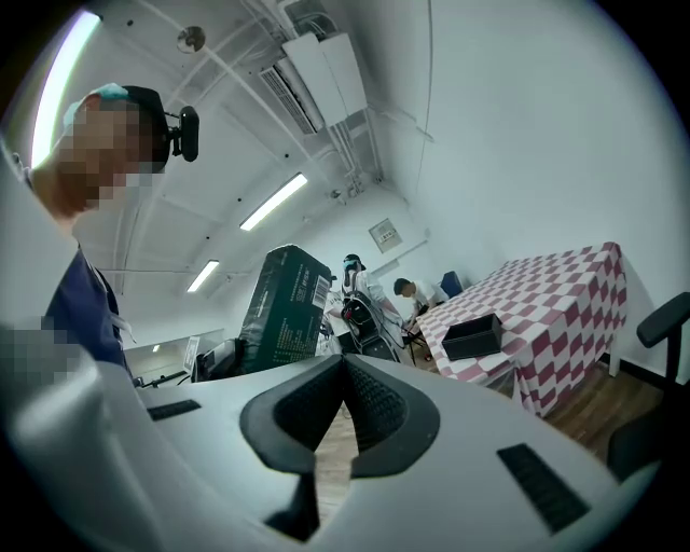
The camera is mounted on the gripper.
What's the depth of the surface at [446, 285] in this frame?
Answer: Estimated at 2181 millimetres.
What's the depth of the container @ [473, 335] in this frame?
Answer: Estimated at 455 millimetres.
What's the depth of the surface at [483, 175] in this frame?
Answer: Estimated at 860 millimetres.
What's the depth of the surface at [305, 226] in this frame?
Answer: Estimated at 3548 millimetres.
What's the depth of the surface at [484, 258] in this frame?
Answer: Estimated at 1442 millimetres.
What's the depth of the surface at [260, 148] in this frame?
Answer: Estimated at 1765 millimetres.
